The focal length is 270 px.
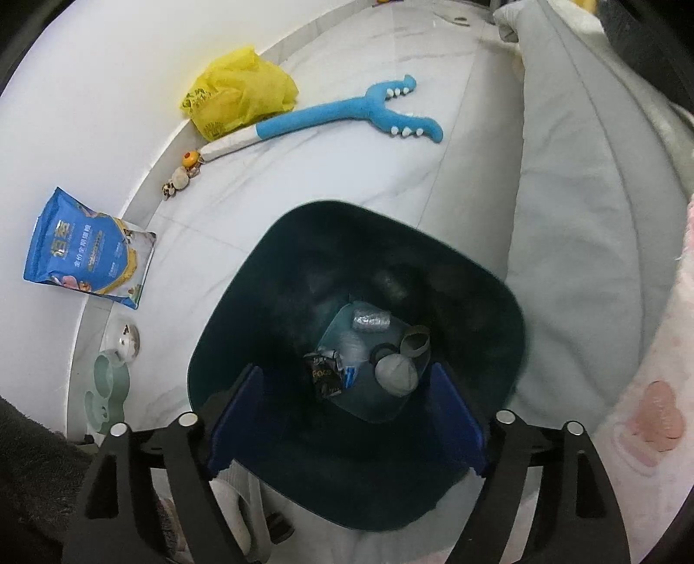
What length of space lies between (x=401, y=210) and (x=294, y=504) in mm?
621

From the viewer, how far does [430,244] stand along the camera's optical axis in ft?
0.618

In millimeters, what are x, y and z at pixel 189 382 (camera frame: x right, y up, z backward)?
(-124, -71, -177)

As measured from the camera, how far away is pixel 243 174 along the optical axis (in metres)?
0.583

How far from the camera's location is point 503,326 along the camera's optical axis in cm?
18.1

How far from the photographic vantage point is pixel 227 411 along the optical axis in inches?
3.08

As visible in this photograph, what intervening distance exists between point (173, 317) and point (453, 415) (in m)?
0.616

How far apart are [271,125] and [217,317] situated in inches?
22.99

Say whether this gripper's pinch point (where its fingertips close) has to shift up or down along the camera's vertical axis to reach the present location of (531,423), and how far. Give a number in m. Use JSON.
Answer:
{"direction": "down", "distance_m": 0.039}

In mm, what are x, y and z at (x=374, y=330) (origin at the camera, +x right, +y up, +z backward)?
(46, -61, -433)

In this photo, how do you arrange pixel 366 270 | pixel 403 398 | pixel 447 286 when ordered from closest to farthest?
pixel 447 286 → pixel 366 270 → pixel 403 398

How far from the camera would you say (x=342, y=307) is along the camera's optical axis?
454 millimetres

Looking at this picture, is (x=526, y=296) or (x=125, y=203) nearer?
(x=526, y=296)

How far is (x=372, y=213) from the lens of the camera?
19.6 centimetres

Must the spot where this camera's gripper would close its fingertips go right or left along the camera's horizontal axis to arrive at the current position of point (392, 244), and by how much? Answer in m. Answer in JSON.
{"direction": "right", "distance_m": 0.037}

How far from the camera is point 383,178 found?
0.522 meters

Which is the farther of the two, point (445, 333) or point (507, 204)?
point (507, 204)

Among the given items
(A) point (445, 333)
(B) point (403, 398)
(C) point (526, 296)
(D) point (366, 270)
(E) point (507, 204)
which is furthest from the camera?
(E) point (507, 204)

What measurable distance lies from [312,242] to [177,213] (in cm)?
57.3

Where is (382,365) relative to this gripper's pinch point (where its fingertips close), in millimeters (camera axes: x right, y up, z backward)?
(56, -77, -276)

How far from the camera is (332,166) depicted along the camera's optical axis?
0.547 meters

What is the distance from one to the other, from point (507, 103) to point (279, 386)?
0.928 metres

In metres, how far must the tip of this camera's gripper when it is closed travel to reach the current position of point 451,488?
0.124

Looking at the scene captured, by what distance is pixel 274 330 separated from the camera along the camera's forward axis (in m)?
0.297

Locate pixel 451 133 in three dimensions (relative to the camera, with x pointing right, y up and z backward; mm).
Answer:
(257, 391, -533)

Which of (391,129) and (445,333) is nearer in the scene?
(445,333)

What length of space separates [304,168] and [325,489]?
591 millimetres
